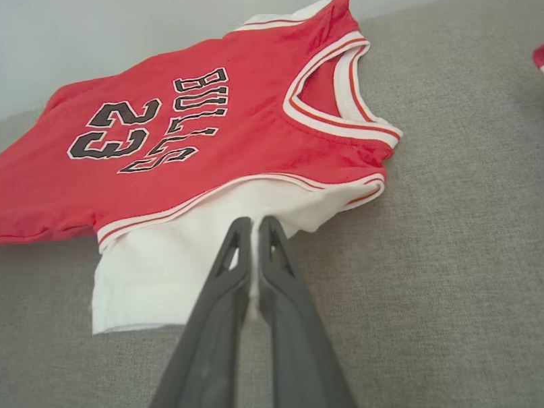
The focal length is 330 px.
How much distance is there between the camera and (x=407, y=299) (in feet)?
0.621

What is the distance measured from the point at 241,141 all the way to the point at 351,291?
143 mm

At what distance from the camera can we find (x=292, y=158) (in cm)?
24.0

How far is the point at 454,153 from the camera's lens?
0.761 ft

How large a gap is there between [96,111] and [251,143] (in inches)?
8.29

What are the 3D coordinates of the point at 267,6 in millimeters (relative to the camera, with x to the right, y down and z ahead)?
(-6, -303, 519)

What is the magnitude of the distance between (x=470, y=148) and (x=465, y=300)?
4.25 inches

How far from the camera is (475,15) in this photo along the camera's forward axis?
32.5cm

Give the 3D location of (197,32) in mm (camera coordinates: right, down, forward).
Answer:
(-122, -281, 552)

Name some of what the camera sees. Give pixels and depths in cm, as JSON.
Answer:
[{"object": "garment", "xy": [212, 145], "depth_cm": 27.5}]

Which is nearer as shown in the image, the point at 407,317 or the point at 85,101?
the point at 407,317

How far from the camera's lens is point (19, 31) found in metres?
0.547

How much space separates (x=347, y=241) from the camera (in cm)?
21.6

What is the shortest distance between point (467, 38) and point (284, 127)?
0.627 ft

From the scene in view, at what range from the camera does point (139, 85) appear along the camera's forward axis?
1.249 feet

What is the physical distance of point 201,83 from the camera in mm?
351

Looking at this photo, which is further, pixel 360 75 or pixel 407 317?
pixel 360 75

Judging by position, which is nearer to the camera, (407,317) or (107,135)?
(407,317)
